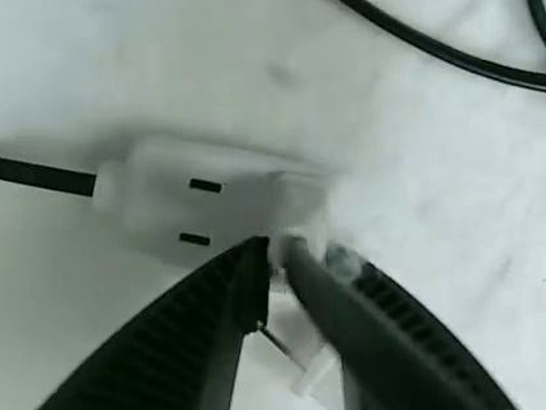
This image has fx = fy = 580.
**I'd like the distance from the camera to the point at (55, 218).**
The distance from the camera to the point at (55, 218) is 5.9 in.

**I'd like the distance from the camera to the point at (339, 241).**
The distance from the camera to the point at (339, 241) is 5.8 in.

**I'd like the distance from the camera to the socket near (183, 214).**
The distance from the camera to the socket near (183, 214) is 5.5 in.

**I'd like the distance from the camera to the point at (472, 240).**
The distance from the camera to the point at (472, 240) is 5.7 in.

**I'd like the distance from the camera to the small white plug near (310, 358).**
The distance from the camera to the small white plug near (310, 358) is 5.9 in.

**I'd like the distance from the camera to the point at (477, 227).**
The distance from the camera to the point at (477, 227) is 5.7 in.

